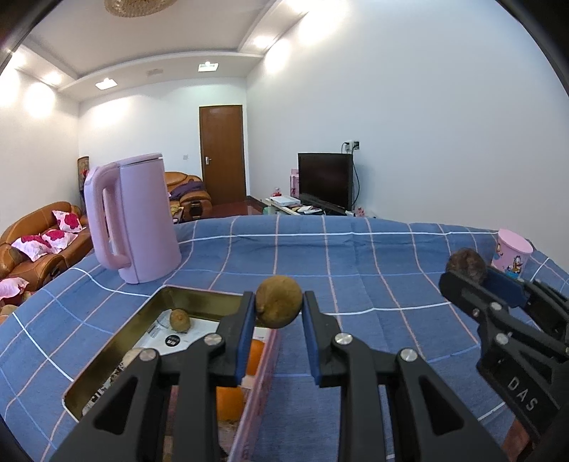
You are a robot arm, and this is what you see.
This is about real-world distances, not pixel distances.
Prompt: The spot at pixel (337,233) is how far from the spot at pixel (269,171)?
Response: 3.08 metres

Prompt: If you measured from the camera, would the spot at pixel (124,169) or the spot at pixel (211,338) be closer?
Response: the spot at pixel (211,338)

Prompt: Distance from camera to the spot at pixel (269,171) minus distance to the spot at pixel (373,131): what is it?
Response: 1.93 metres

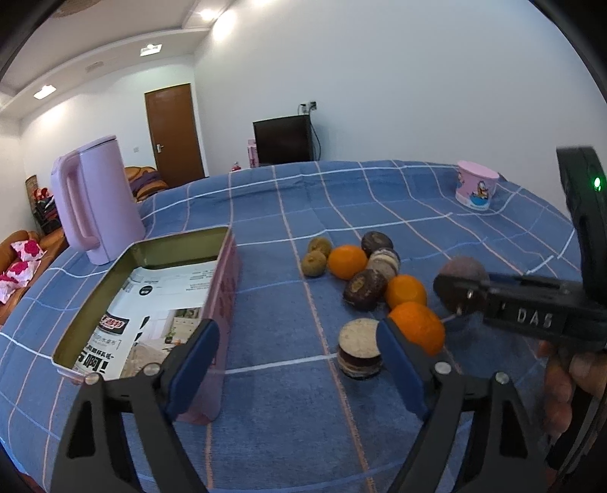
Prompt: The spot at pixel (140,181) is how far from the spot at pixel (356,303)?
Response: 3.59 metres

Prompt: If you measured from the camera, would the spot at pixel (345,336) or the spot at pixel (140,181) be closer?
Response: the spot at pixel (345,336)

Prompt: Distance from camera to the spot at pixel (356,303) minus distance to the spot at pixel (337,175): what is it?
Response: -0.24 metres

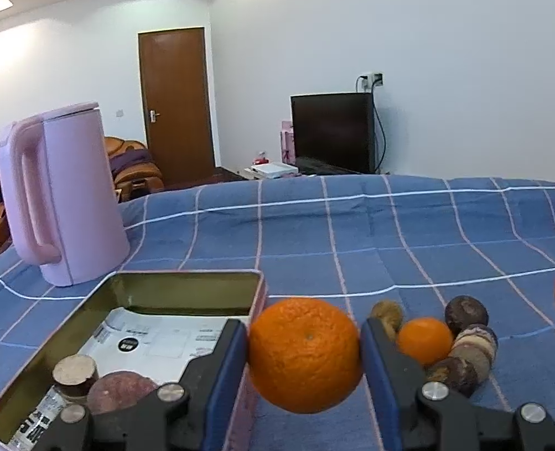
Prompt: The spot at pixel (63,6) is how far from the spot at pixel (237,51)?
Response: 2.47 metres

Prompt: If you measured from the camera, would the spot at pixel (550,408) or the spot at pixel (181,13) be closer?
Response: the spot at pixel (550,408)

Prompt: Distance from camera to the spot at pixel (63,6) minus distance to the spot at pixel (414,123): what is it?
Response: 1.43 metres

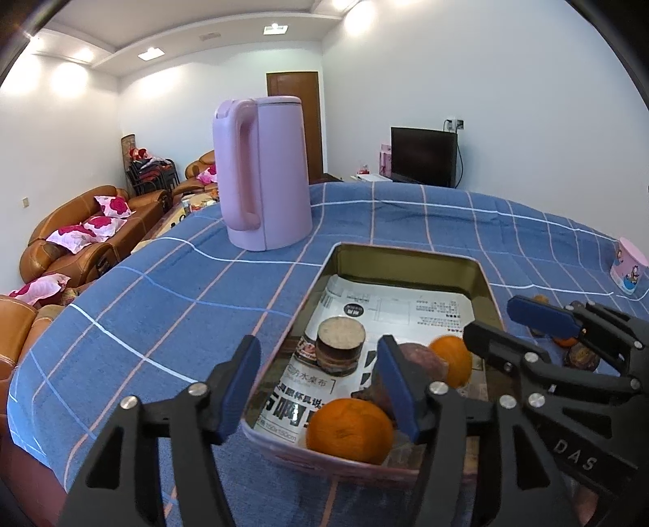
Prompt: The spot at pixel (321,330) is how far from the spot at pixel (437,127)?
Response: 2.00 metres

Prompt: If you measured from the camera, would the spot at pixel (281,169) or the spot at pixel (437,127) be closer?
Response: the spot at pixel (281,169)

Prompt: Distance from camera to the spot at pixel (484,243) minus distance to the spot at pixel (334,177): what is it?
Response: -3.57 metres

